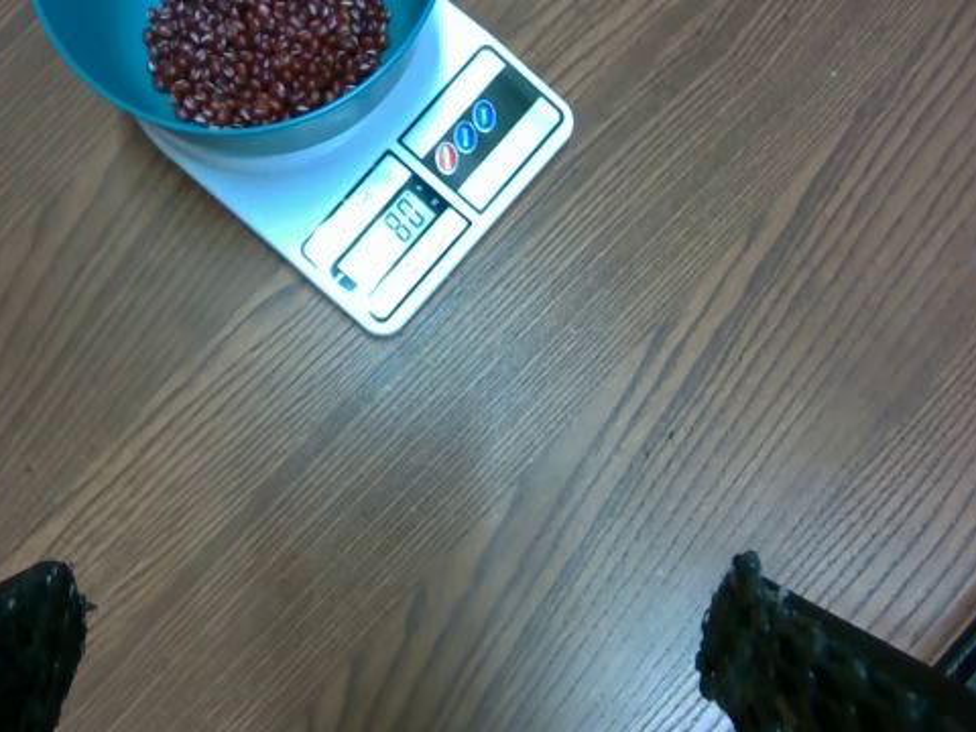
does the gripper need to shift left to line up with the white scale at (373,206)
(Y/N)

Y

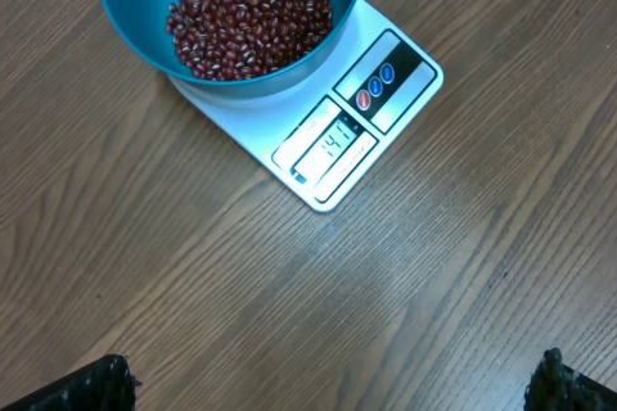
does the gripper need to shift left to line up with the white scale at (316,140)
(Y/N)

Y

